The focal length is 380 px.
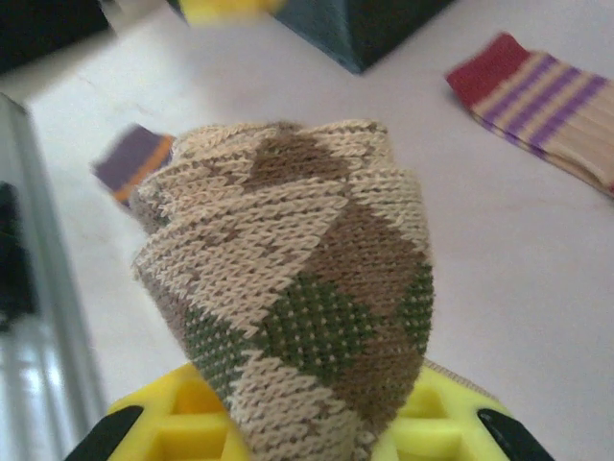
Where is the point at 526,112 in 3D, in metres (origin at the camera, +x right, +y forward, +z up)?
(0.179, 0.302, 0.095)

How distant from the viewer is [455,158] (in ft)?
1.02

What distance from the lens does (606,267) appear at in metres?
0.25

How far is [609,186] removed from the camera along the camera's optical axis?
0.856 feet

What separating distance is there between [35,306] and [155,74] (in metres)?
0.31

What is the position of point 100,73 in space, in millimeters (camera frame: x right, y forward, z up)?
(-289, 526, 221)

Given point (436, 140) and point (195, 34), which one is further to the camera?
point (195, 34)

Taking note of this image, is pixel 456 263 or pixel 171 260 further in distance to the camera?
pixel 456 263

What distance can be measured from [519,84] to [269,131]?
332 millimetres

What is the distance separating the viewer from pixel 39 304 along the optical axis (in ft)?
1.21

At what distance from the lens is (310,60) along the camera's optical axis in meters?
0.41

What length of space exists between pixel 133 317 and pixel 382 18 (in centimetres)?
35.4

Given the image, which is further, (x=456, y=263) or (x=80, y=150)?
(x=80, y=150)

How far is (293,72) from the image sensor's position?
41.5cm

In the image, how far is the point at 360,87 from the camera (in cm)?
37.7

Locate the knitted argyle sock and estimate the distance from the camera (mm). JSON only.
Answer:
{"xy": [289, 289], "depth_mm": 51}

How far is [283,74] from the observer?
418 millimetres

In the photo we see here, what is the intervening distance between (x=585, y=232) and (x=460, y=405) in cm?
26.0
